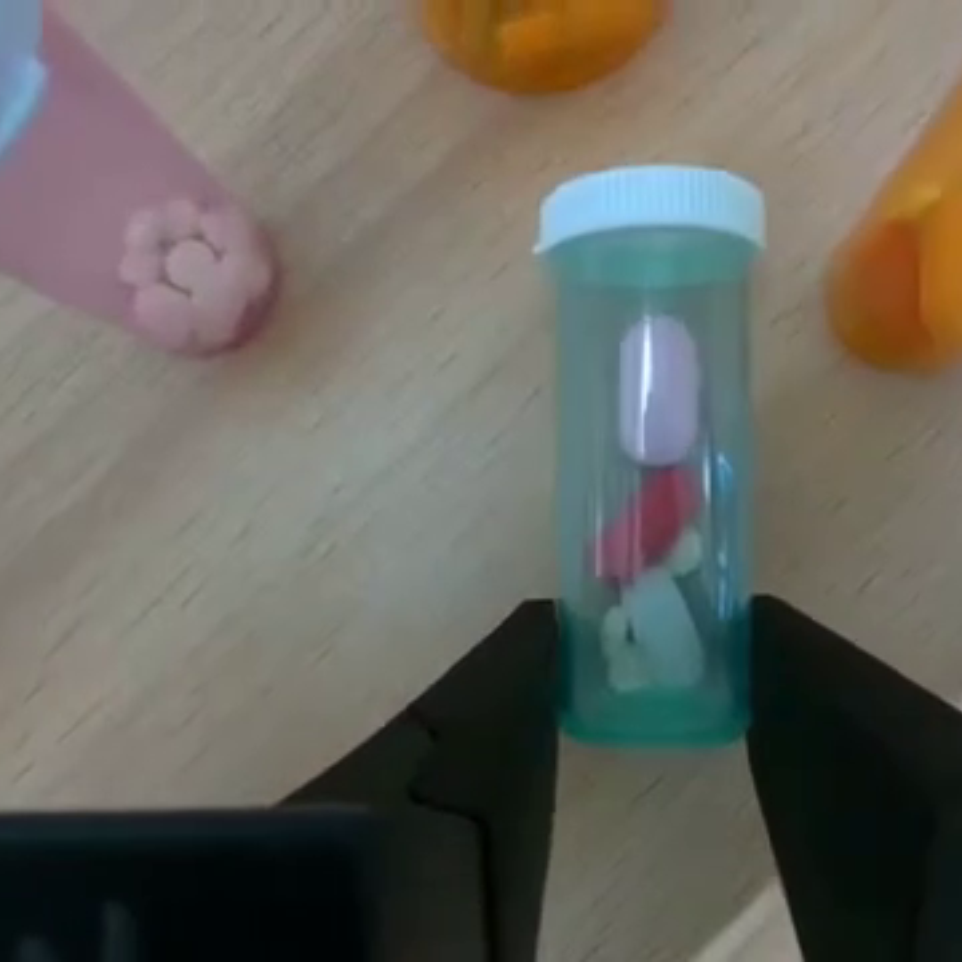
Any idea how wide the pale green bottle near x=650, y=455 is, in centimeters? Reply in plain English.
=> Measured across, the pale green bottle near x=650, y=455 comes to 2.3 cm.
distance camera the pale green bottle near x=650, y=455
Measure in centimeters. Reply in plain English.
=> Looking through the camera, the pale green bottle near x=650, y=455 is about 10.0 cm away.
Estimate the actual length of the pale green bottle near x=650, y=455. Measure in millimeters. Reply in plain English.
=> At its longest, the pale green bottle near x=650, y=455 measures roughly 65 mm.
